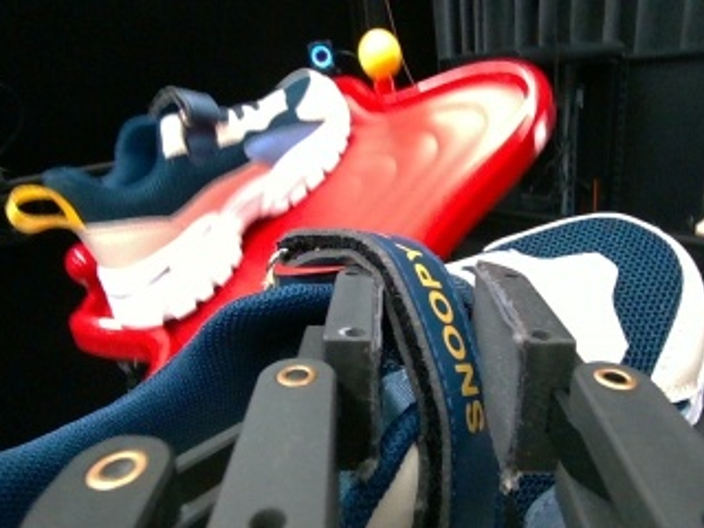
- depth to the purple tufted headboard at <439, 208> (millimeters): purple tufted headboard not visible
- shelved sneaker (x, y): <212, 207>
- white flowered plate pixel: not in the image
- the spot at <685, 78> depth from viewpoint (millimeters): 1319
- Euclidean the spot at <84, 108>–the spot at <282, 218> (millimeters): 1020
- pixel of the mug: can't see any mug
